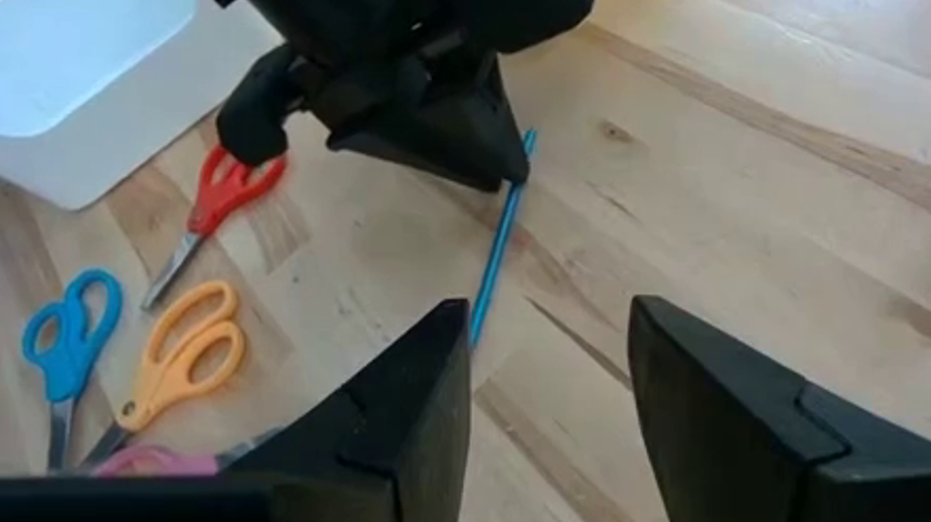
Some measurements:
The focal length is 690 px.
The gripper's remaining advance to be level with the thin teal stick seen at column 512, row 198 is 0.202 m.
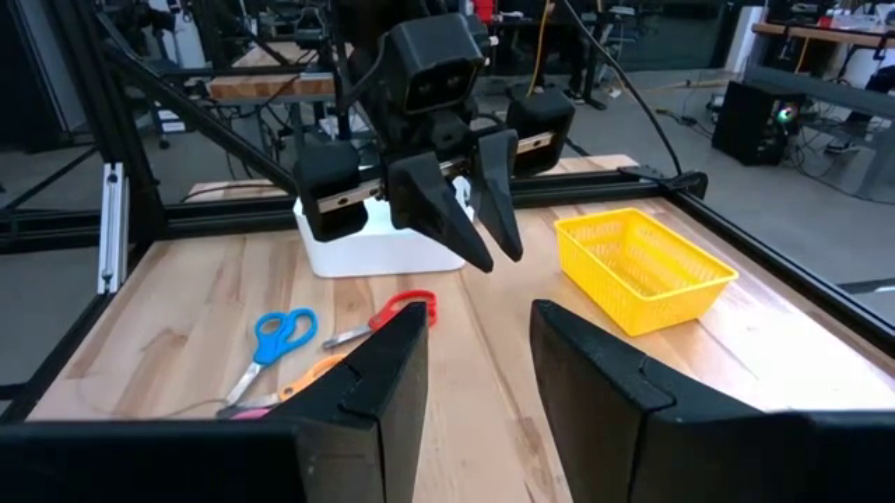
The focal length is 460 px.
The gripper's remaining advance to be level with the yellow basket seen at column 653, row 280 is 0.355 m.
